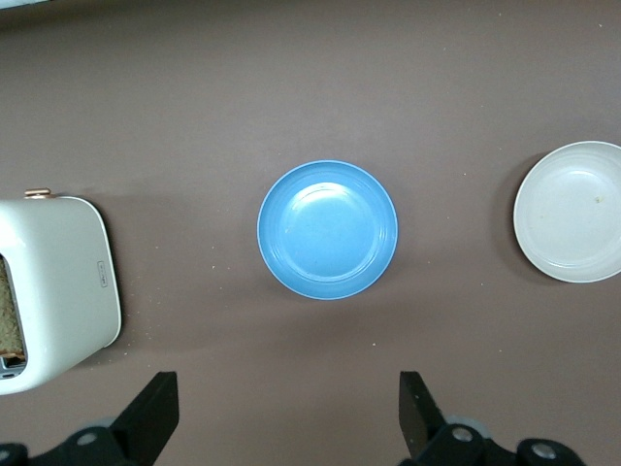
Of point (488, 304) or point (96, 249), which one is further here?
point (488, 304)

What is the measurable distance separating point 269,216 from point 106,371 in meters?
0.362

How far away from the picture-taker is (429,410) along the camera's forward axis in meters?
0.118

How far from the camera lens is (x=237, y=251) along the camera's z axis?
0.565 meters

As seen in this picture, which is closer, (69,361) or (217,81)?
(69,361)

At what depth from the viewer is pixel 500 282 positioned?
0.558m

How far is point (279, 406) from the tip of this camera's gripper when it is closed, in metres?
0.472

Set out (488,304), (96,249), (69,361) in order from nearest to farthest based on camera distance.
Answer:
1. (69,361)
2. (96,249)
3. (488,304)

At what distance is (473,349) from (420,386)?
1.628ft

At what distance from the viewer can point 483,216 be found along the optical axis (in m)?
0.549

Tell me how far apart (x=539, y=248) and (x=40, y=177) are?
748 millimetres

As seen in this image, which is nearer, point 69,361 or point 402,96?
point 69,361

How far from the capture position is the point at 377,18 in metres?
0.526

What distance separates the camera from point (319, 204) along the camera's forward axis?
54.5 centimetres

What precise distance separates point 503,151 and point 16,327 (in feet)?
2.167

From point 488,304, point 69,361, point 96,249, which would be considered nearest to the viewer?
point 69,361

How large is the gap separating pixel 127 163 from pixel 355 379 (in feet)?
1.557

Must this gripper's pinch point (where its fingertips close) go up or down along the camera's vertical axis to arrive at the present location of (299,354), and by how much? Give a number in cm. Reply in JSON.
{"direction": "down", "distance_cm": 11.9}

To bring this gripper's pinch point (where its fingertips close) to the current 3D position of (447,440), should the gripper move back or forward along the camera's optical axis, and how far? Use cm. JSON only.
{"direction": "back", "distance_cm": 6.2}

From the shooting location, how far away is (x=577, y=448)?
1.908ft

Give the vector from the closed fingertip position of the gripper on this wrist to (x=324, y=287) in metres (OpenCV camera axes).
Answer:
(0.026, 0.012, 0.389)

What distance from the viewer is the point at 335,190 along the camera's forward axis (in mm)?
541

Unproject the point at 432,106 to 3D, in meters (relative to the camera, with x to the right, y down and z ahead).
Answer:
(0.170, -0.187, 0.536)

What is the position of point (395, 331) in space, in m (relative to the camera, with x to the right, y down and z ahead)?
(0.124, 0.143, 0.571)

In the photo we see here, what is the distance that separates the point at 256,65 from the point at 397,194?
0.275 meters

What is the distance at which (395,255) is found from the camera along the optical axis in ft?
1.832

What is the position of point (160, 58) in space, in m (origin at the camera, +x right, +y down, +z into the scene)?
(-0.221, -0.258, 0.539)
